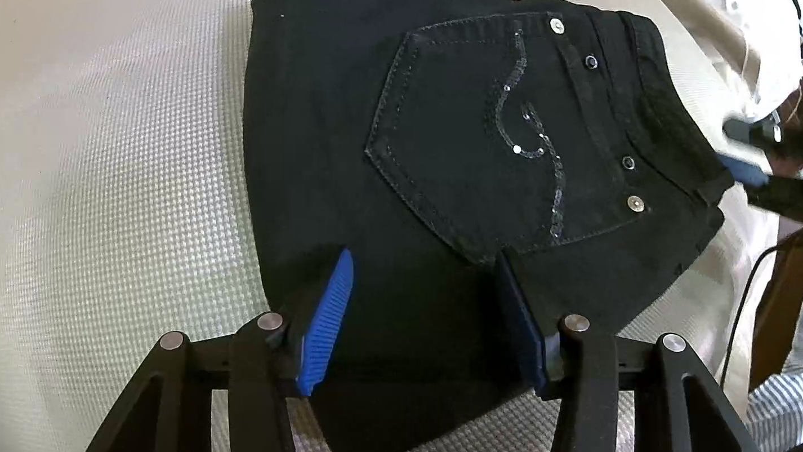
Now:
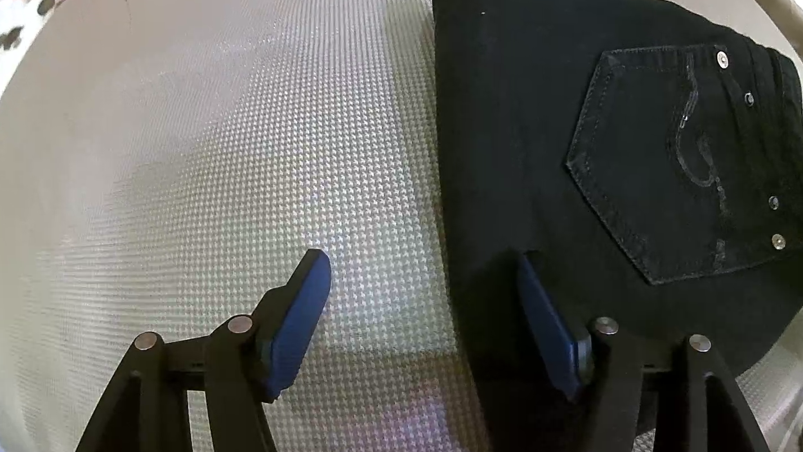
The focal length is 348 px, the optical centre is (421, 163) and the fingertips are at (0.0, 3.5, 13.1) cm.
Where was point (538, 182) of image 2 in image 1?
[337, 173]
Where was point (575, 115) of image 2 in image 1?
[376, 99]
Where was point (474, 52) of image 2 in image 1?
[280, 60]
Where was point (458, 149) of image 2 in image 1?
[259, 155]
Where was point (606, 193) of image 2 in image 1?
[411, 176]
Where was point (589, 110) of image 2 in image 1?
[391, 92]
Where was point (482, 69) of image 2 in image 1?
[285, 76]
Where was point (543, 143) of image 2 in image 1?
[343, 133]
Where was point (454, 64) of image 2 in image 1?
[257, 71]
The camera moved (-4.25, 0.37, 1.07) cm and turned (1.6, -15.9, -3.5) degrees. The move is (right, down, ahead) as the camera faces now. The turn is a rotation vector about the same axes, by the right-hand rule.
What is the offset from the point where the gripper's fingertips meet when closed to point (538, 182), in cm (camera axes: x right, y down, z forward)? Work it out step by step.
Match in image 1: (337, 173)
Lens distortion: small
Corrected for the turn = (337, 173) rotated by (-1.6, 15.9, 3.5) degrees = (434, 180)
Parallax in x = 434 - 538 = -104 px
Pixels from centre = 434 - 421 = 13 px
Depth = (focal length * move right - pixels from centre * move ahead) / parallax = (348 * (-4.25) - 13 * 1.07) / (-104) = (-1479 - 13.91) / (-104) = -1492.91 / (-104) = 14.4 cm
Right of the camera ~ 5.0 cm
Down from the camera ~ 0.8 cm
Offset = (right, down, depth) - fingertips = (5.0, 0.8, 14.4) - (0.0, 3.5, 13.1) = (5.0, -2.7, 1.3) cm
Between the fingers? no
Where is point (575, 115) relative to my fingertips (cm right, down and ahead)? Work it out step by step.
Match in image 1: (376, 99)
Lens distortion: too large to triangulate
Estimated depth ~ 15.2 cm
Right of the camera ~ 7.3 cm
Down from the camera ~ -2.3 cm
Offset = (right, down, depth) - fingertips = (7.3, -2.3, 15.2) - (0.0, 3.5, 13.1) = (7.3, -5.8, 2.1) cm
Between the fingers? no
